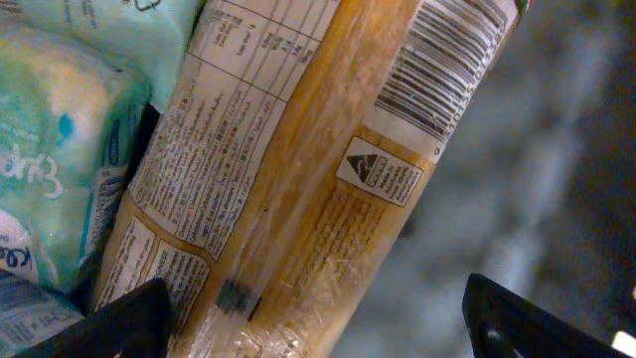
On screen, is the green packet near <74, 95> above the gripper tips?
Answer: yes
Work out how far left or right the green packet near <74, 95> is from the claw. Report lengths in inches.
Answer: 2.6 to the left
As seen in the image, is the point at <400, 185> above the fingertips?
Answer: yes
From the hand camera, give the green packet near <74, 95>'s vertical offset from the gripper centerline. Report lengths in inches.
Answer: 2.1 up
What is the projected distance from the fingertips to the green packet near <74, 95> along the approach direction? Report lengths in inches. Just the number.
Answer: 0.7
